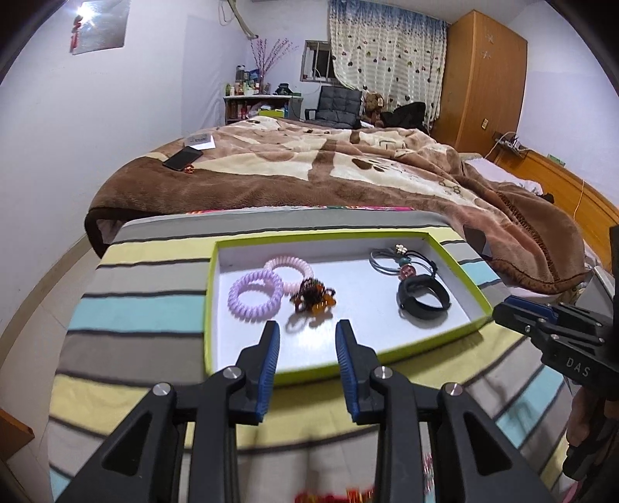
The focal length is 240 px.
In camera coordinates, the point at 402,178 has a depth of 74 centimetres.
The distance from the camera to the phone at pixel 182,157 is 67 centimetres.
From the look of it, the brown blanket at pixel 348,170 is 75 centimetres from the camera.
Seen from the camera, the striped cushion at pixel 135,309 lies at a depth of 20 centimetres.
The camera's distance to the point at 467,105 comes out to 122 centimetres.
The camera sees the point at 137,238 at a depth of 28 centimetres.
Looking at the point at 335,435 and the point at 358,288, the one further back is the point at 358,288.
